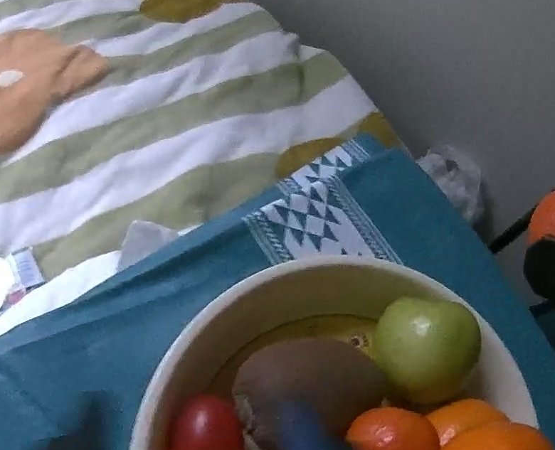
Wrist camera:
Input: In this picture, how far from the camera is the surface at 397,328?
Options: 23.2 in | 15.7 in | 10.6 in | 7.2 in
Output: 7.2 in
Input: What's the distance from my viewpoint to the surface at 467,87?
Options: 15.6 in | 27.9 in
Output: 27.9 in
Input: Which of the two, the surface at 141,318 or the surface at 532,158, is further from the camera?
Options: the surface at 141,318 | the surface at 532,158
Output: the surface at 532,158
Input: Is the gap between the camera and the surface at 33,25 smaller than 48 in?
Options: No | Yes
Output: Yes
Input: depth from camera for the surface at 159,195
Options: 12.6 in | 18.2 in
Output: 18.2 in
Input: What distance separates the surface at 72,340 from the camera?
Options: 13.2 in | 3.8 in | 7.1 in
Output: 7.1 in
